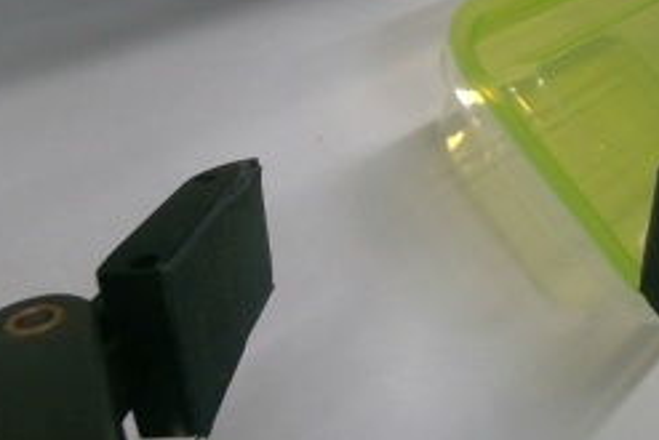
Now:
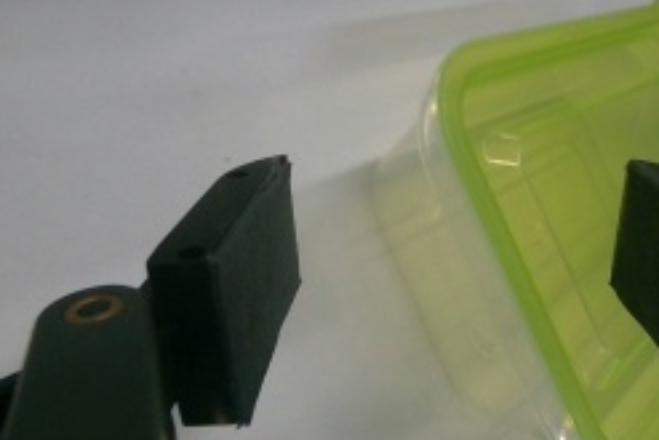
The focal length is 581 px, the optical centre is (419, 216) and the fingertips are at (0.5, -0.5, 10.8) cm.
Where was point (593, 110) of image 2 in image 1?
[620, 30]
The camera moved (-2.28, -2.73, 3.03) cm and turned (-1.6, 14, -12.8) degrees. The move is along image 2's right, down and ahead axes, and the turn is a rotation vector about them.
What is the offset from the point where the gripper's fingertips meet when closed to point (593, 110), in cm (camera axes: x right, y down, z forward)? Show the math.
Same point in image 1: (620, 30)
Lens distortion: small
Without the rotation = (620, 30) rotated by (1.6, -14, 12.8) degrees = (508, 55)
Parallax in x = 508 - 593 = -85 px
Pixels from centre = 508 - 419 = 89 px
Depth = (focal length * move right - pixels from centre * move ahead) / parallax = (581 * (-2.28) - 89 * 3.03) / (-85) = (-1324.68 - 269.67) / (-85) = -1594.35 / (-85) = 18.8 cm
Right of the camera = (x - centre x) * depth / focal length = (593 - 419) * 18.8 / 581 = 5.6 cm
Down from the camera = (y - centre y) * depth / focal length = (110 - 216) * 18.8 / 581 = -3.4 cm
Offset = (right, down, depth) - fingertips = (5.6, -3.4, 18.8) - (0.5, -0.5, 10.8) = (5.1, -2.9, 8.0) cm
Between the fingers? no
